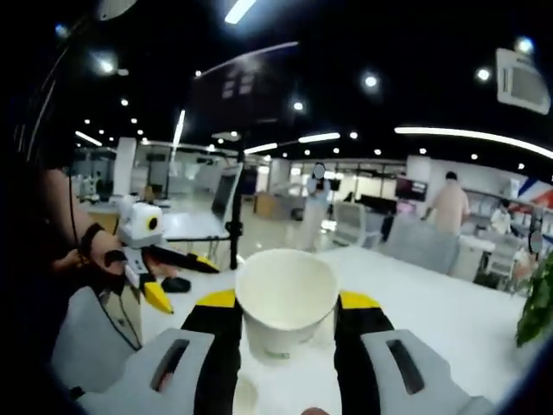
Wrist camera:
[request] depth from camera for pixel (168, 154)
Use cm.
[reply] 526.4 cm.
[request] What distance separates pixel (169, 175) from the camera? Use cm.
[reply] 535.3 cm.
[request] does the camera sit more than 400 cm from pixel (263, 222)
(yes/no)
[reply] Yes.
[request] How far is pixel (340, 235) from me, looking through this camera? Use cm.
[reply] 226.3 cm.
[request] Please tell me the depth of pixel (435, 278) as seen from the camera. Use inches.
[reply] 25.7 in.
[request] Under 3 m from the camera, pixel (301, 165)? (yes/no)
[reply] No.
